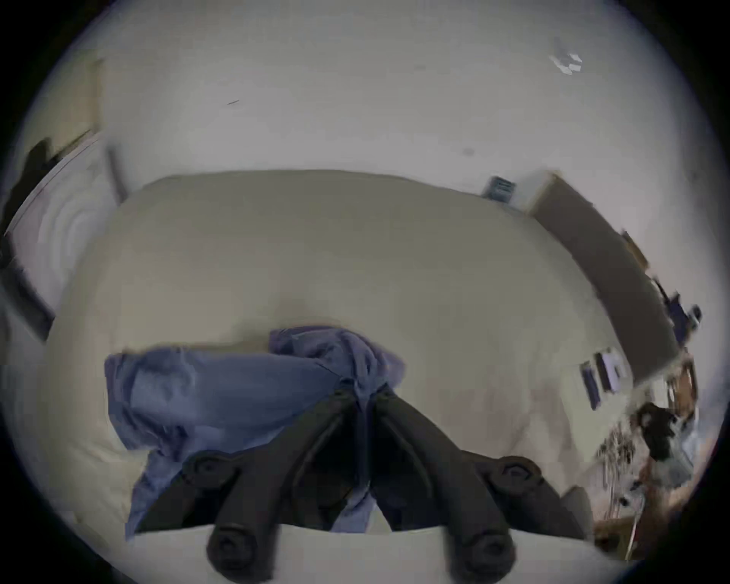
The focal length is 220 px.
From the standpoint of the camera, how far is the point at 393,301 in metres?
0.413

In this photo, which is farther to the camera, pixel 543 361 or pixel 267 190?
pixel 267 190

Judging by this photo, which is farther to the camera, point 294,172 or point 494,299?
point 294,172

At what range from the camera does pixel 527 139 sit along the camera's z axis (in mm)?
717

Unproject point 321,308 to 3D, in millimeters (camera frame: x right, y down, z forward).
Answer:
(-76, 28, 367)

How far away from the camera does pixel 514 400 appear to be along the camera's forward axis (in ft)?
1.082

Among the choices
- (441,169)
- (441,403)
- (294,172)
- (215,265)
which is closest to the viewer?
(441,403)

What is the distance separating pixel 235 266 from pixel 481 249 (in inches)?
27.35

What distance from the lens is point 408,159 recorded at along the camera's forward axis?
31.12 inches

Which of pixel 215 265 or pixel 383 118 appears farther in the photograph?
pixel 383 118

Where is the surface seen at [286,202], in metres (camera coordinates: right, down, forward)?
(-0.226, -0.259, 0.557)

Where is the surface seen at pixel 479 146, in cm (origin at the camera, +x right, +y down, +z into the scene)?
(53.0, -68.4, 76.6)

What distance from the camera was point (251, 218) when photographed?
0.481m

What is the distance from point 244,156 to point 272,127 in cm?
15.4

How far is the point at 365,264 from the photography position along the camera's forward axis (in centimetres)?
45.8

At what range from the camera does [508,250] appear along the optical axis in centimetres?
68.7

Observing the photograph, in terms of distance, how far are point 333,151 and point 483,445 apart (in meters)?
0.968

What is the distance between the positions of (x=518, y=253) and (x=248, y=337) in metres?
0.902

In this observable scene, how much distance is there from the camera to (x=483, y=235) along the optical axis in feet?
2.322

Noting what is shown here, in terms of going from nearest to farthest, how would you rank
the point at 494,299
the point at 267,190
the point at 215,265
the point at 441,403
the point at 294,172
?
the point at 441,403 < the point at 215,265 < the point at 494,299 < the point at 267,190 < the point at 294,172

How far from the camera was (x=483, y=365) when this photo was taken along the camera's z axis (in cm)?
36.7

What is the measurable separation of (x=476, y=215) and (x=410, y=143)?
16.26 inches

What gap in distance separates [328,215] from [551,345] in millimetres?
723
